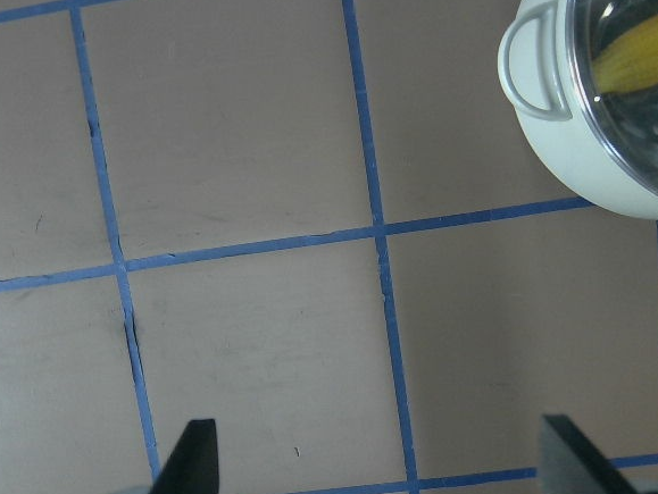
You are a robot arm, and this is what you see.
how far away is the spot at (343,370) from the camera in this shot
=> 47.9 cm
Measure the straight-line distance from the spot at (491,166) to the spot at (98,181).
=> 34.9 cm
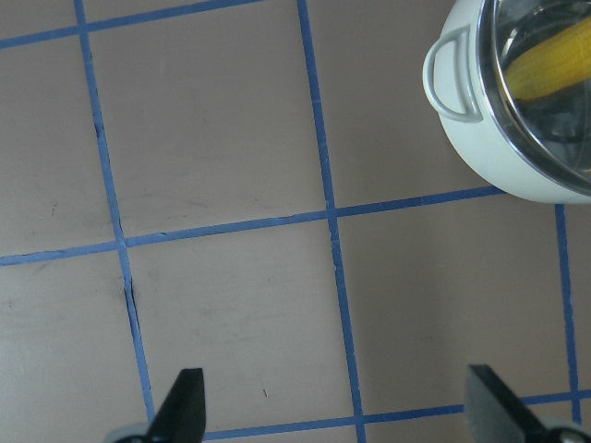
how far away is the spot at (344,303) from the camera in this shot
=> 47.3 cm
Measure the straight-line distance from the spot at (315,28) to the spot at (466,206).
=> 24.7 cm
